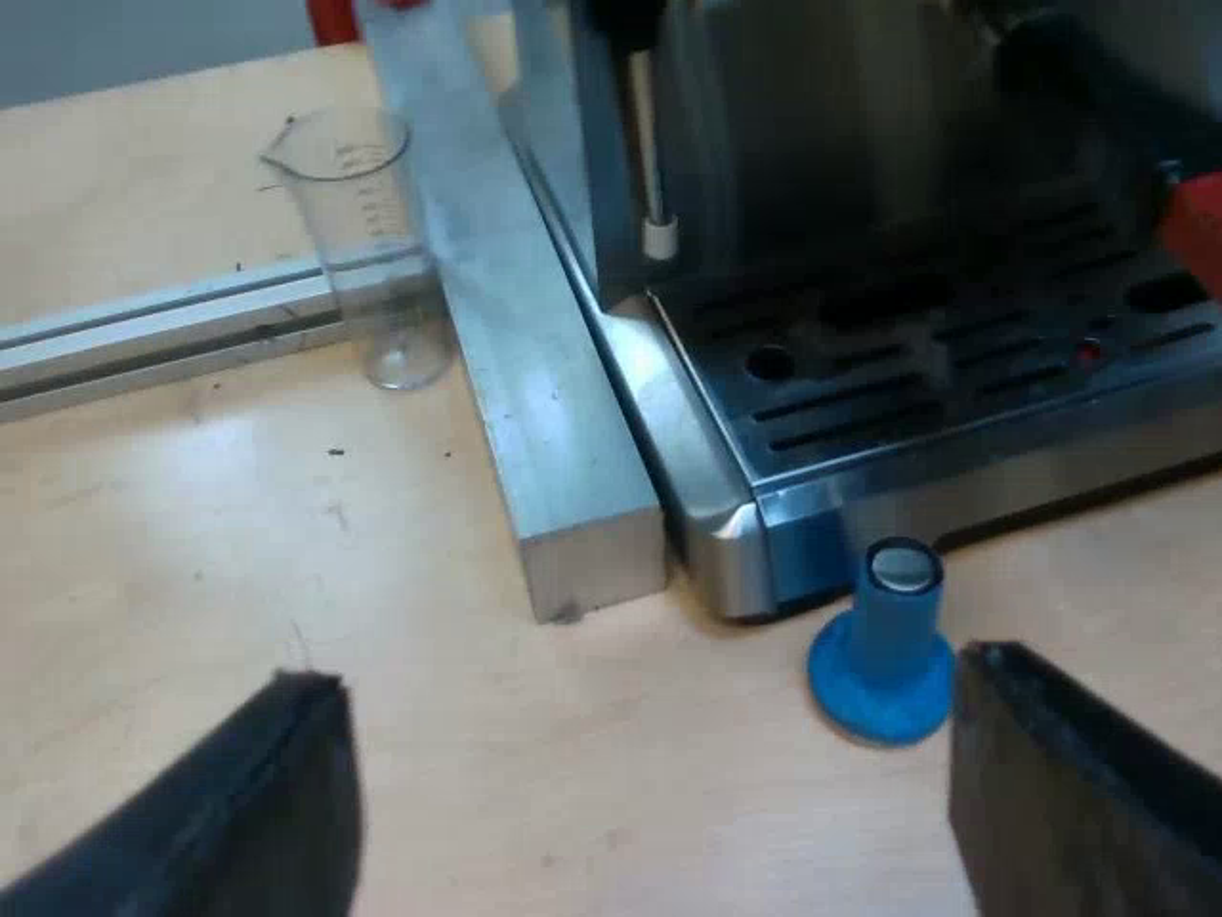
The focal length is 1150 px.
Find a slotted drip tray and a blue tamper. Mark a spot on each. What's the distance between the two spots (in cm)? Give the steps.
Slotted drip tray: at (917, 390), depth ≈ 41.9 cm
Blue tamper: at (883, 652), depth ≈ 36.8 cm
Gap in the image plane ≈ 9.1 cm
Depth gap = 41.9 − 36.8 = 5.1 cm
Distance = √(gap in the image plane² + depth gap²) = √(9.1² + 5.1²) = 10.4 cm
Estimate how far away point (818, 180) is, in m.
0.455
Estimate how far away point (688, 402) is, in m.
0.426
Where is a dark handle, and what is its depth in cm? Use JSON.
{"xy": [1077, 65], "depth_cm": 29.2}
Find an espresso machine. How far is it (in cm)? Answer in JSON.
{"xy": [820, 113], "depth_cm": 43.3}
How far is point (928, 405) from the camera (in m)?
0.414
